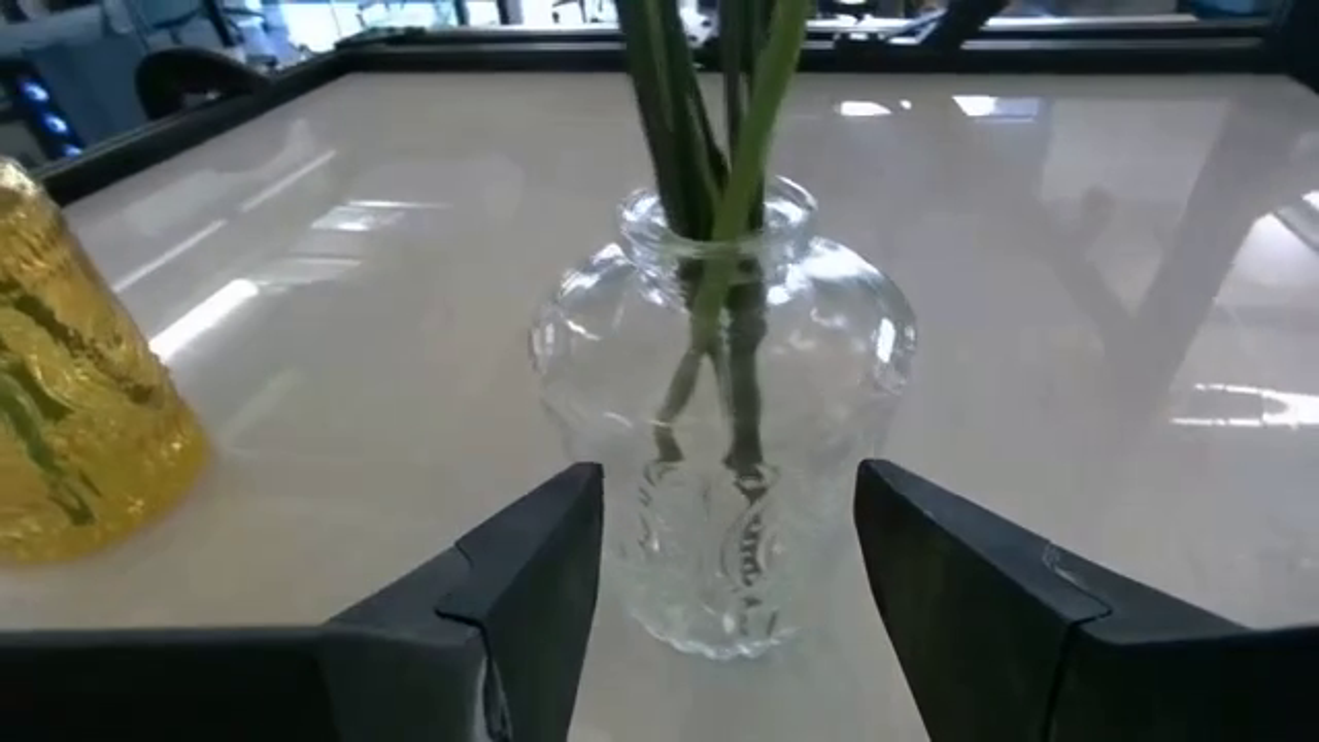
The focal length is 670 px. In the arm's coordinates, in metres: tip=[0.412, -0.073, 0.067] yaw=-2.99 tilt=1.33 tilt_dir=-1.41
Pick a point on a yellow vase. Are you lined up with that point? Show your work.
Yellow vase: pixel (104, 440)
Where the gripper would land if it went straight down: (722, 708)
Offset right in the image ≈ -0.166 m
Offset up in the image ≈ 0.060 m
Image right, in the arm's axes = (cos(yaw), sin(yaw)) = (cos(-2.99), sin(-2.99)) = (-0.989, -0.151)
Image up, in the arm's axes = (-sin(yaw), cos(yaw)) = (0.151, -0.989)
Move = offset right · image right + offset up · image up = -0.166 · (-0.989, -0.151) + 0.060 · (0.151, -0.989) = (0.173, -0.034) m
Goal = tip + move = (0.412, -0.073) + (0.173, -0.034) = (0.585, -0.107) m
Length of the move = √(0.173² + (-0.034)²) = 0.176 m
Lined up (within 0.02 m)? 0.176 ≥ 0.02, so no
